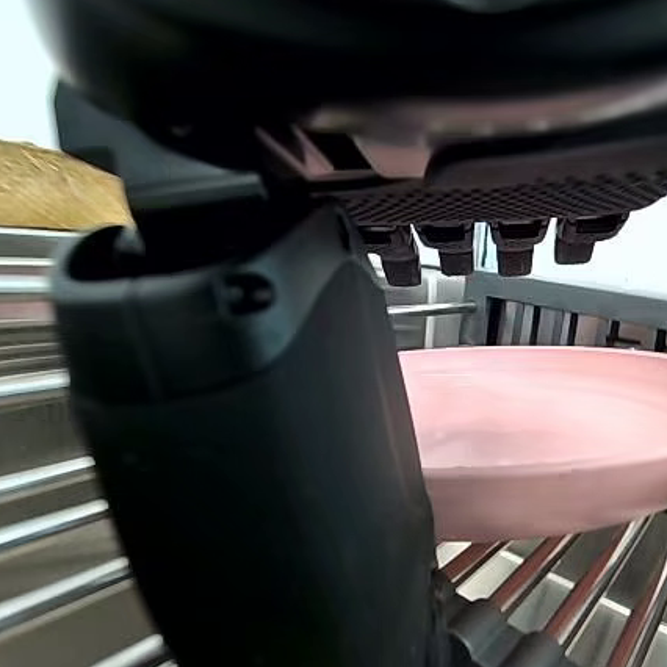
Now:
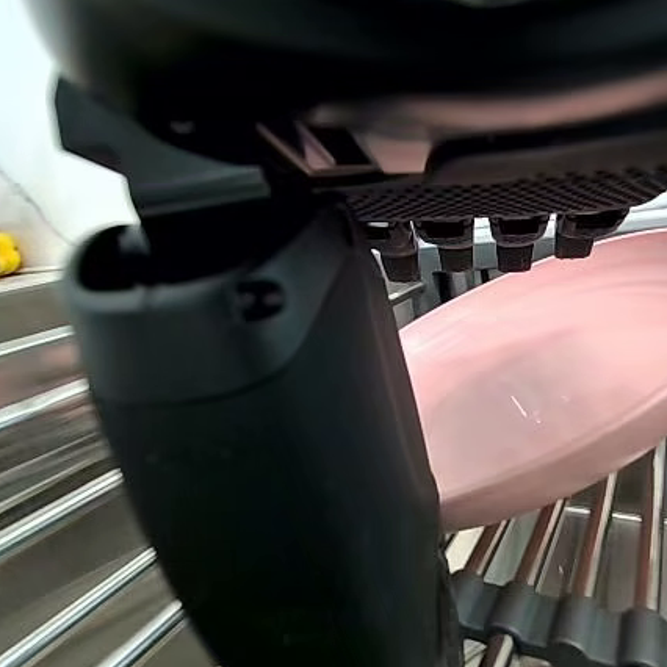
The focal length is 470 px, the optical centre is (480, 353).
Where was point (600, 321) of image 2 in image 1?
[628, 387]
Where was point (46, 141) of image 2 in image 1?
hidden
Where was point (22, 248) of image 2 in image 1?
hidden
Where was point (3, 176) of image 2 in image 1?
hidden
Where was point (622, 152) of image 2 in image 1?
on the gripper
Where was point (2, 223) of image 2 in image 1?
hidden
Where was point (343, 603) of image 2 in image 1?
on the gripper
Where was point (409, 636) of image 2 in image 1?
on the gripper
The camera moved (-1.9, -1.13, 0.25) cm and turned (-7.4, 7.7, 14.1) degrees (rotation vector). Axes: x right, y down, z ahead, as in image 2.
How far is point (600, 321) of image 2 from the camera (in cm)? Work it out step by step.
Same point in image 1: (628, 387)
Lens distortion: small
Corrected for the turn = (628, 387) rotated by (7.4, -7.7, -14.1) degrees = (558, 298)
Shift in x = 558 - 600 = -42 px
Pixels from centre = 558 - 480 = 78 px
Depth = (focal length * move right - pixels from centre * move ahead) / shift = (470 * (-1.9) - 78 * 0.25) / (-42) = (-893 - 19.5) / (-42) = -912.5 / (-42) = 21.7 cm
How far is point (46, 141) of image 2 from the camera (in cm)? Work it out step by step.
Same point in image 1: hidden, so can't triangulate
Depth: about 63.0 cm
